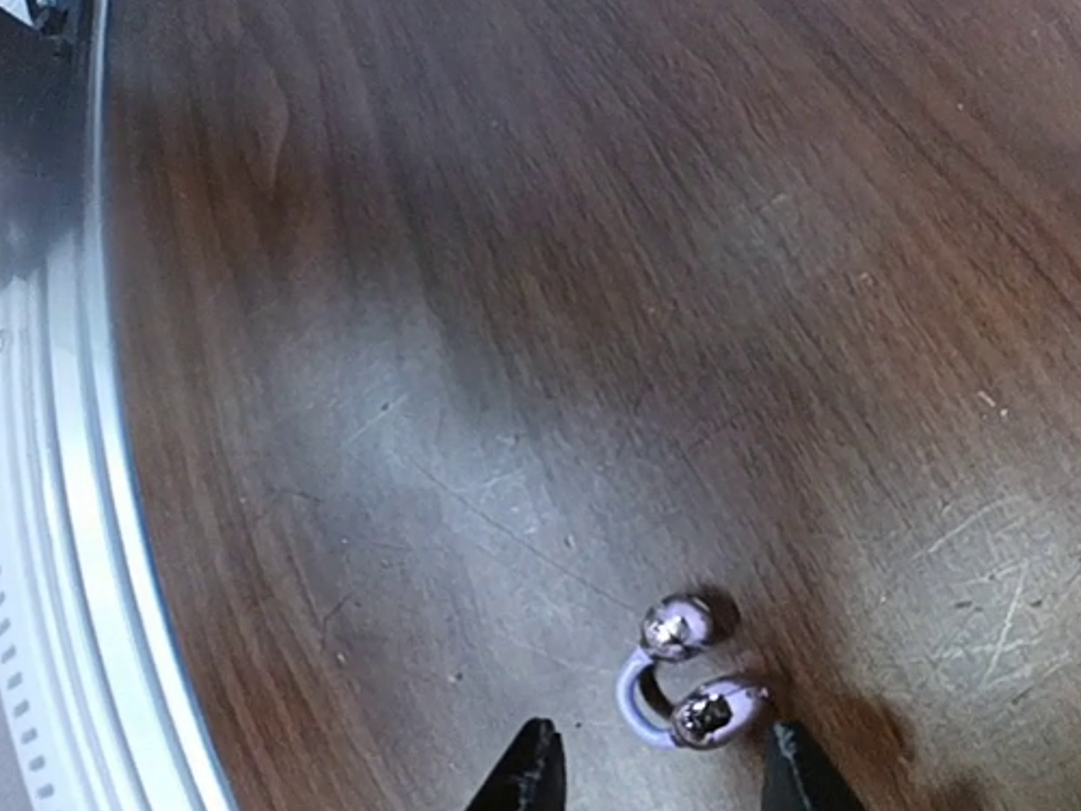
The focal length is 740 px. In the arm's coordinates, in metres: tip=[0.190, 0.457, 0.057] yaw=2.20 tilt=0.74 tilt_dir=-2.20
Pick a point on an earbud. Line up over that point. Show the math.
Earbud: pixel (723, 706)
Spot straight below the gripper: (714, 713)
Error right in the image ≈ 0.002 m
Error up in the image ≈ 0.001 m
Image right, in the arm's axes = (cos(yaw), sin(yaw)) = (cos(2.20), sin(2.20)) = (-0.589, 0.808)
Image up, in the arm's axes = (-sin(yaw), cos(yaw)) = (-0.808, -0.589)
Move = error right × image right + error up × image up = 0.002 × (-0.589, 0.808) + 0.001 × (-0.808, -0.589) = (-0.002, 0.001) m
Goal = tip + move = (0.190, 0.457) + (-0.002, 0.001) = (0.188, 0.458) m
Distance to move = √((-0.002)² + 0.001²) = 0.002 m
Lined up already (within 0.02 m)? 0.002 < 0.02, so yes
